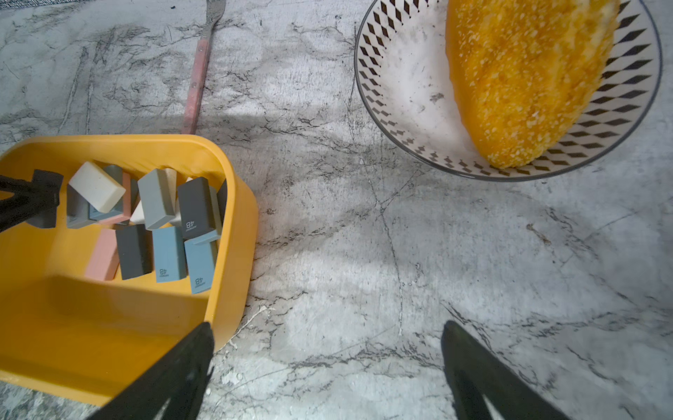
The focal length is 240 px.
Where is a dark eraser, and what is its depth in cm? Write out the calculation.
Location: (131, 235)
Edges: (130, 225), (137, 276)
Apparent span = √((137 − 130)² + (276 − 225)²) = 51 px
Actual span ≈ 4.4 cm
Distance = focal length × actual span / apparent span = 240 × 4.4 / 51 = 20.7 cm
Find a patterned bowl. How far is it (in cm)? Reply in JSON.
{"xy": [405, 89], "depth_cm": 21.8}
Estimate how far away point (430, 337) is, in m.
0.172
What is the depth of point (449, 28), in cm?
17.5
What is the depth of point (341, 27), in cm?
26.1
